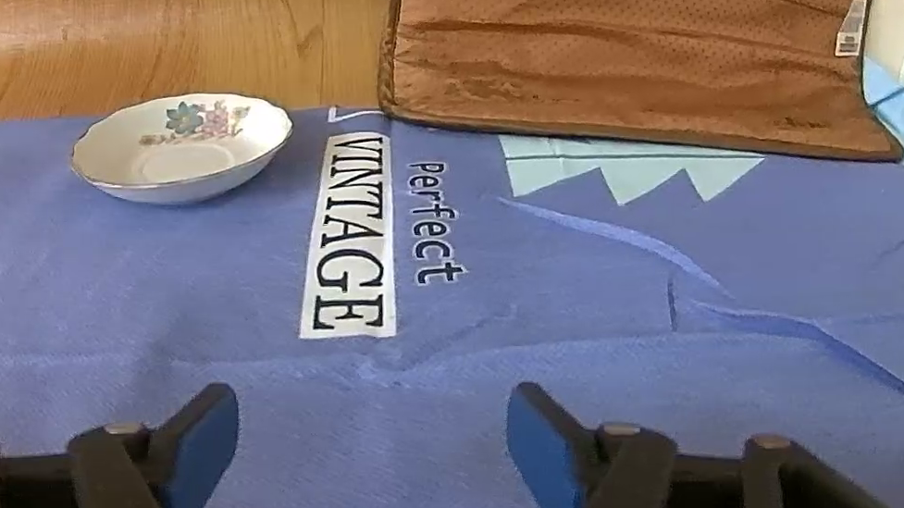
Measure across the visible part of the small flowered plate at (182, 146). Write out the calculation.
Real span ≈ 11.6 cm
Edges: (71, 166), (291, 133)
Span in pixels = √((291 - 71)² + (166 - 133)²) = 222 px
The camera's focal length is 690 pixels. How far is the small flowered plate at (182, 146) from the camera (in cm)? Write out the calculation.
Distance = focal length × real span / span in pixels = 690 × 11.6 / 222 = 36.1 cm
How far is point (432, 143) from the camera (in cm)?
37.7
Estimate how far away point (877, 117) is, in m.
0.440
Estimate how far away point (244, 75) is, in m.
0.454
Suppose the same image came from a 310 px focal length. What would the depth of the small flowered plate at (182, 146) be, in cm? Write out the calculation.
Distance = focal length × real span / span in pixels = 310 × 11.6 / 222 = 16.2 cm
